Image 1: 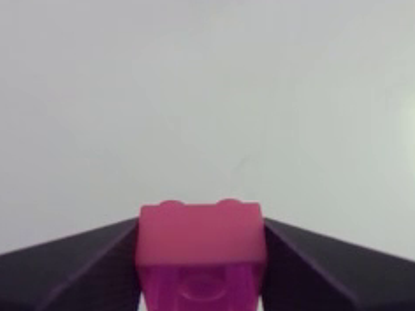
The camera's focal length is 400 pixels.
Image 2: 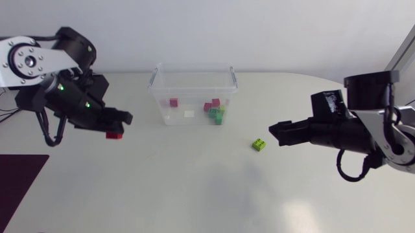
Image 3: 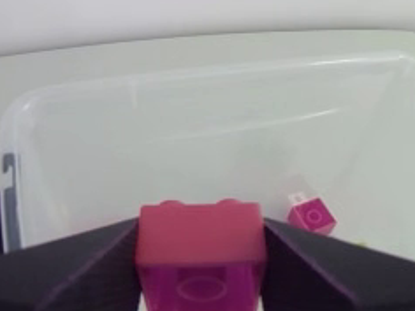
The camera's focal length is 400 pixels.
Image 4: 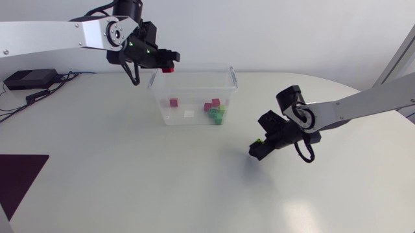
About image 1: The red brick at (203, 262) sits 94 millimeters from the camera.
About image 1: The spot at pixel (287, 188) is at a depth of 274 millimeters.
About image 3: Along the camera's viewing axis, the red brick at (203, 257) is 96 millimeters out.
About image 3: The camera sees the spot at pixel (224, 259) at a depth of 95 millimeters.
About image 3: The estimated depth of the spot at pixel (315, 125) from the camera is 279 millimeters.
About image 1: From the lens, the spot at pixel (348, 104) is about 285 millimeters away.
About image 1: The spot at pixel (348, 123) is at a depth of 282 millimeters.
